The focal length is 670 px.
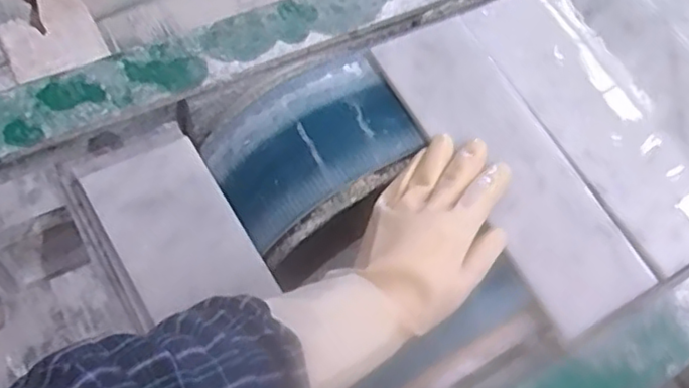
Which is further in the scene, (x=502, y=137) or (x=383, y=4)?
(x=383, y=4)

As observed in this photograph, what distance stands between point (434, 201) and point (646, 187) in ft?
0.667

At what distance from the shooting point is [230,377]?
338 millimetres

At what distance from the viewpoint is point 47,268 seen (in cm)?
74.5

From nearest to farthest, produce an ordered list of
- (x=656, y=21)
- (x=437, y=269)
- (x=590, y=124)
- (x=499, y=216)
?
(x=437, y=269) < (x=499, y=216) < (x=590, y=124) < (x=656, y=21)

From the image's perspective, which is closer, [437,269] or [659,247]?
[437,269]

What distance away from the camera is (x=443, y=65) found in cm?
60.1

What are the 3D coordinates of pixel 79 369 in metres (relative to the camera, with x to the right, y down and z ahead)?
(-0.115, 0.076, 0.292)

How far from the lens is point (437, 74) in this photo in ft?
1.957

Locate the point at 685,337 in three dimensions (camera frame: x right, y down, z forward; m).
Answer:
(0.286, 0.120, 0.539)

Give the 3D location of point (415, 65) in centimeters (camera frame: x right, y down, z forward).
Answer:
(6.4, -11.5, 60.1)

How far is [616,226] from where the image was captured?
1.808ft

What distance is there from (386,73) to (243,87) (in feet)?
0.460

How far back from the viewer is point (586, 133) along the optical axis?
0.589 meters

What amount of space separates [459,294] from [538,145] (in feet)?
0.530

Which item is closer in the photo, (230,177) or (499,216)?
(499,216)

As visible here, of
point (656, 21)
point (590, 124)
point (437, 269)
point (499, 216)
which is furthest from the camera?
point (656, 21)

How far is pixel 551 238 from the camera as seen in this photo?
0.538m

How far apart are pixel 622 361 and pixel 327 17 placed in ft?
1.351

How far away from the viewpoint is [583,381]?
0.505 metres

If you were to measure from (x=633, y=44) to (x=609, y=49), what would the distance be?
0.029 m

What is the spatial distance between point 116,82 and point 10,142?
0.330 feet

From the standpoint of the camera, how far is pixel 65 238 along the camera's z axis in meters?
0.738
